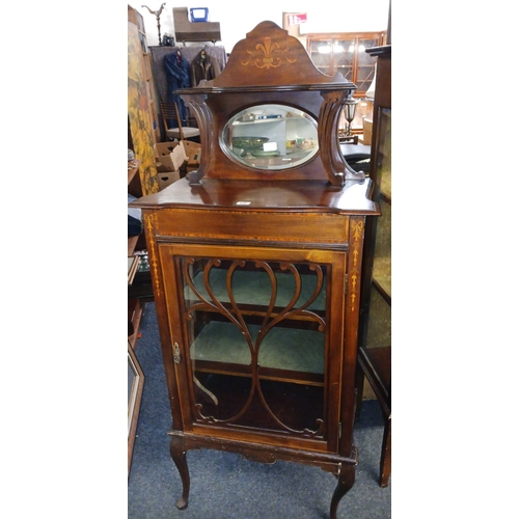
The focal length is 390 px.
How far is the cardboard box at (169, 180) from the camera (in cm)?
351.2
